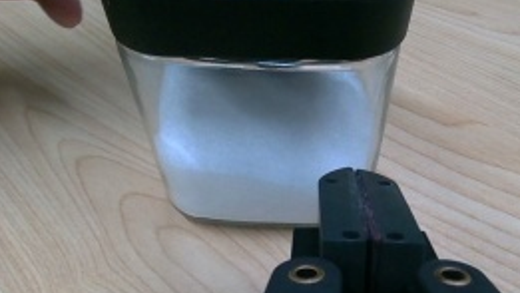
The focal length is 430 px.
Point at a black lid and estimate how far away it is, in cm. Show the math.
Location: (244, 6)
Opposite edges: (104, 5), (411, 5)
Size in pixels = 411 - 104 = 307 px
Physical size ≈ 6.6 cm
Distance from the camera = focal length · physical size / size in pixels = 430 · 6.6 / 307 = 9.2 cm
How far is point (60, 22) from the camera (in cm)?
17.3
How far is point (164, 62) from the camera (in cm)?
9.8
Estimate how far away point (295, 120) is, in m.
0.113
